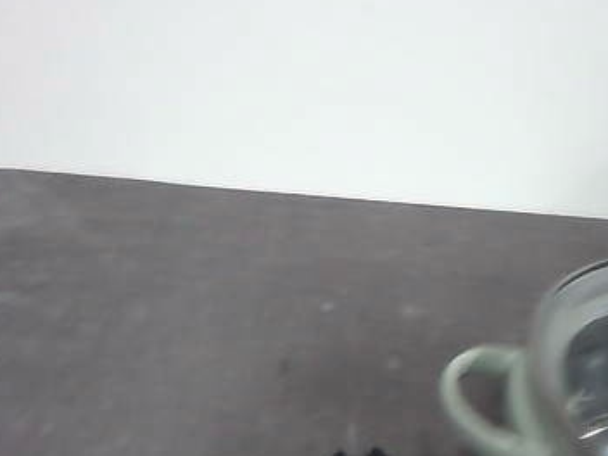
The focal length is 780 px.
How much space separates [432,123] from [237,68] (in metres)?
0.192

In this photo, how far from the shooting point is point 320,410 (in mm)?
505

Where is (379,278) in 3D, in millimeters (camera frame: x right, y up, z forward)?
(64, -43, 660)

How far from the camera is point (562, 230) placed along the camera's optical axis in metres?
0.767

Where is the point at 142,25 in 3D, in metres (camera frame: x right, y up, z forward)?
(-0.144, 0.181, 0.737)

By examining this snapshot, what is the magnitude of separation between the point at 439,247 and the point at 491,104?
0.495ft

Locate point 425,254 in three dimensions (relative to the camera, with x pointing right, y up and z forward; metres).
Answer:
(0.110, -0.024, 0.704)

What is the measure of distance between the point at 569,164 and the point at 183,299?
1.342 feet

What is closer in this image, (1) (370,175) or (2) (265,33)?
(2) (265,33)

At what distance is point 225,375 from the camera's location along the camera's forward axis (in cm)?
53.3

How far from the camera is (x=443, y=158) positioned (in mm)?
779

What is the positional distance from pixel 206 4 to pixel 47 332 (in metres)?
0.328

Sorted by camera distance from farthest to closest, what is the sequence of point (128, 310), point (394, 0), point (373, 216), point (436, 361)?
point (373, 216) > point (394, 0) > point (128, 310) > point (436, 361)

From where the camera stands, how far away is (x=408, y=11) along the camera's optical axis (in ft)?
2.344

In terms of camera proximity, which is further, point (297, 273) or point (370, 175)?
point (370, 175)

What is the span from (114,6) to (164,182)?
0.171m

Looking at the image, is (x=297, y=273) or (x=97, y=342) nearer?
(x=97, y=342)

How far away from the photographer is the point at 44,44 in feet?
2.465

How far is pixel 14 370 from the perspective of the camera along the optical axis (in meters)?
0.527

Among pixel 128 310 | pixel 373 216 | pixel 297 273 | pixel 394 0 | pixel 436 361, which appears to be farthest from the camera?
pixel 373 216

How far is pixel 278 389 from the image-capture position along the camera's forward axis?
1.714ft

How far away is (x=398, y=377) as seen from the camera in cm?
54.1

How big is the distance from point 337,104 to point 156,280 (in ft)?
0.826
